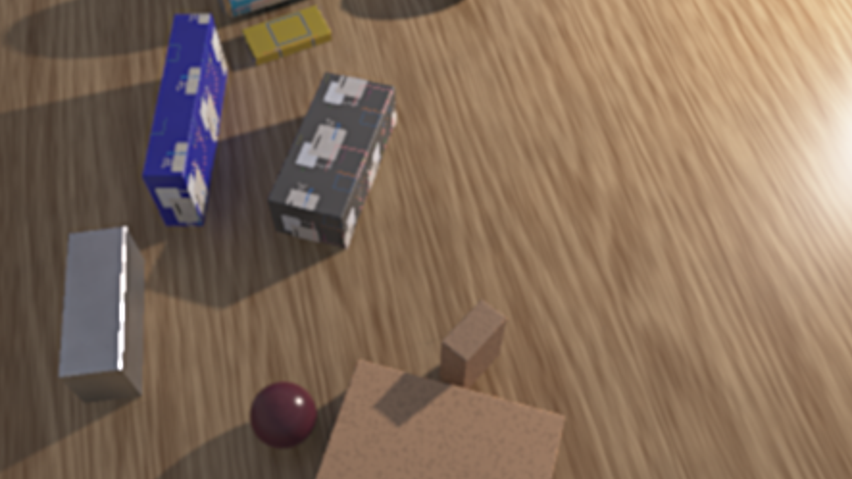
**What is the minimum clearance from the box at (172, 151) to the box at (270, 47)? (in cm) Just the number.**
2.5

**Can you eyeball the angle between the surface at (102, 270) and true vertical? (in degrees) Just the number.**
90

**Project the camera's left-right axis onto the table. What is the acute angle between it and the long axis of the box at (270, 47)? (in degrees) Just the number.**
25

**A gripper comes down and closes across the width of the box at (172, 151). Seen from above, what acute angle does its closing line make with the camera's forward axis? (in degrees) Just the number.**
90

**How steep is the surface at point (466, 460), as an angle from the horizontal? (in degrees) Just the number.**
0

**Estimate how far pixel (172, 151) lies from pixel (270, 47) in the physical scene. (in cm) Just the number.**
17.2

